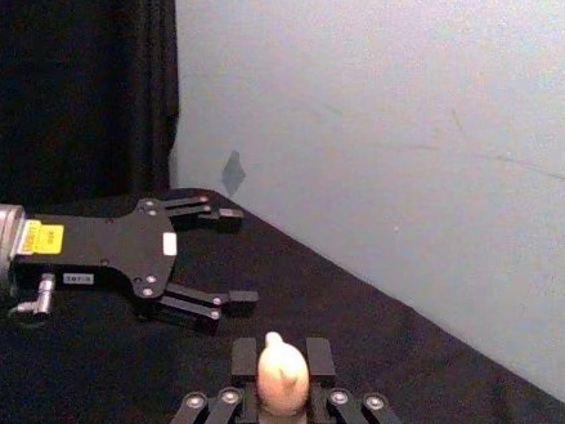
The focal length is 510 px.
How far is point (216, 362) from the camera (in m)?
0.430
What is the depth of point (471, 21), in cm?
44.2
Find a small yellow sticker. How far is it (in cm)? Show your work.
Pixel: (41, 239)
Edges: (22, 237), (62, 237)
Apparent size = 62 − 22 = 40 px
True size ≈ 2.4 cm
Depth = focal length × true size ÷ apparent size = 510 × 2.4 ÷ 40 = 30.6 cm
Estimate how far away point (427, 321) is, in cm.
50.8
